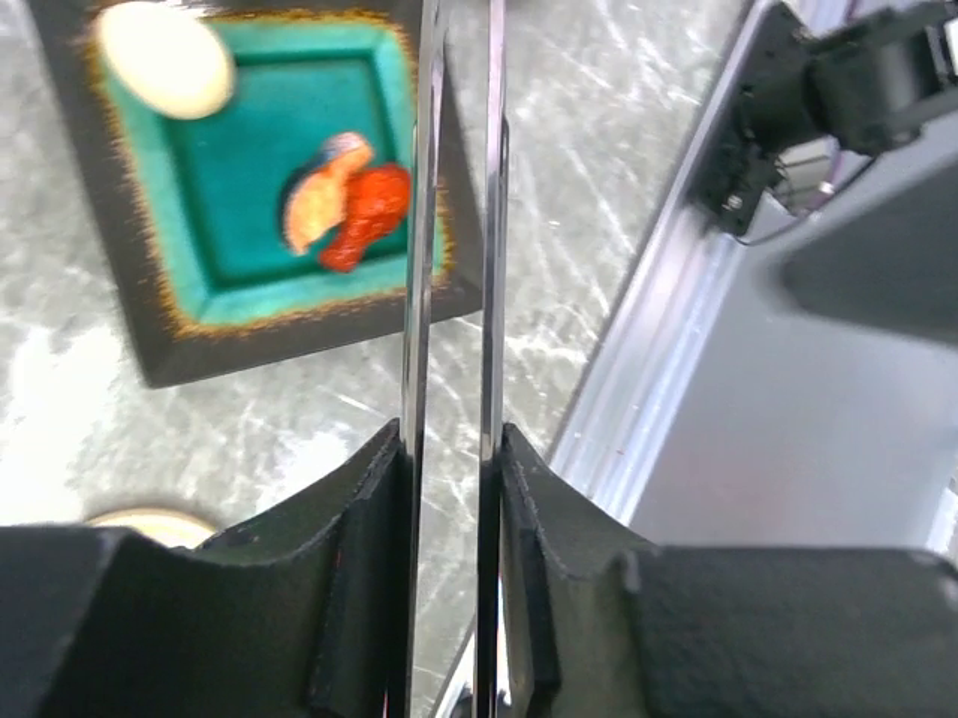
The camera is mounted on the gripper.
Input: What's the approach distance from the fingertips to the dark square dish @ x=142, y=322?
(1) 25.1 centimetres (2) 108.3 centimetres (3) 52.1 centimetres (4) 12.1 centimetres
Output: 4
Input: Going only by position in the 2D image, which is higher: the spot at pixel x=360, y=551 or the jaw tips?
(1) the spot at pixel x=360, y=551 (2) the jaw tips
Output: 2
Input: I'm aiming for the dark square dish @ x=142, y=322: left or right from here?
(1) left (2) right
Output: 1
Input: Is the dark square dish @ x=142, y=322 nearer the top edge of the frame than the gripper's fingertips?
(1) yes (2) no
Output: 1
